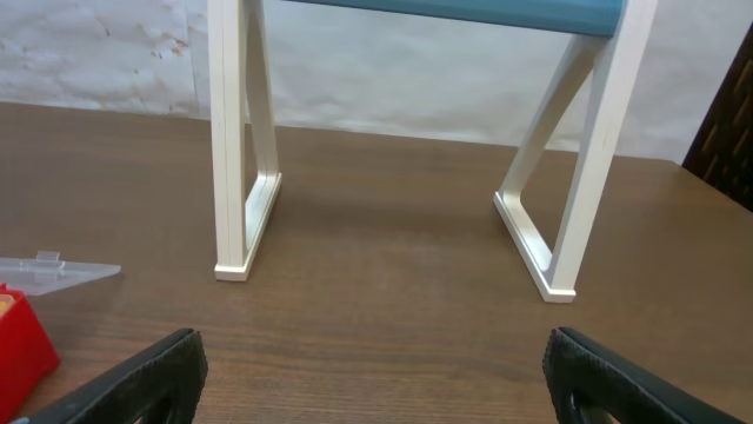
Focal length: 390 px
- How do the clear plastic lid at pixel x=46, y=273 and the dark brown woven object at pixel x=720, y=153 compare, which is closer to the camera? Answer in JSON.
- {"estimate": "clear plastic lid"}
